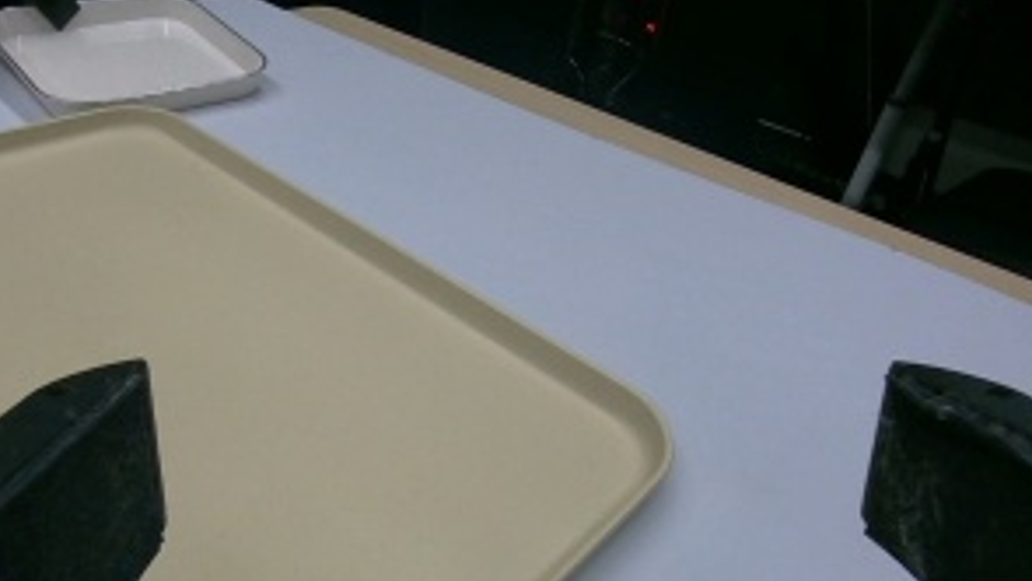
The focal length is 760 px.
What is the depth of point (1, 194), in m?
0.377
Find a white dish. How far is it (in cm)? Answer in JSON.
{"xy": [141, 50], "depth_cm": 56.2}
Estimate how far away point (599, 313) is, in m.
0.351
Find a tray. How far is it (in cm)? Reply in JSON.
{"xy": [407, 456], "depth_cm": 26.5}
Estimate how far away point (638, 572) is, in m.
0.239
